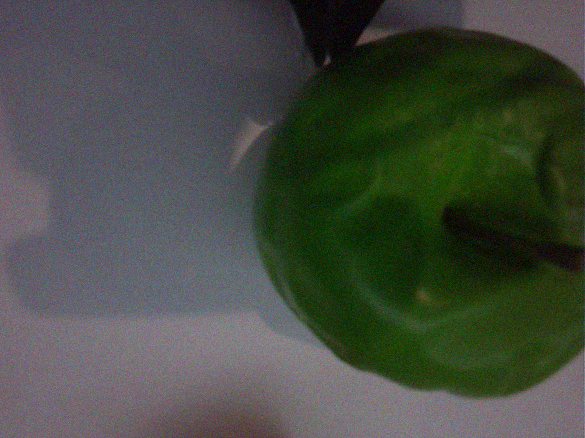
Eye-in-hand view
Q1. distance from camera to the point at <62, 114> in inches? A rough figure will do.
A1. 5 inches

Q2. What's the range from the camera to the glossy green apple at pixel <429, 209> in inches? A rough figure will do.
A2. 3 inches

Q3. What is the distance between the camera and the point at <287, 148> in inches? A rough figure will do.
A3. 3 inches

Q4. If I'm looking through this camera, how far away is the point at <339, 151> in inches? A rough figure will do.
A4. 3 inches

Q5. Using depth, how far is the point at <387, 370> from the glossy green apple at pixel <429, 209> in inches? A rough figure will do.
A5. 1 inch

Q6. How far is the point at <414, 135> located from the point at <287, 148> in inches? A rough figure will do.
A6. 1 inch

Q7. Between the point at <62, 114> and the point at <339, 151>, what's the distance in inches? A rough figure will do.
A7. 4 inches

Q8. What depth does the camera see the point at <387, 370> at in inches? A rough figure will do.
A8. 3 inches

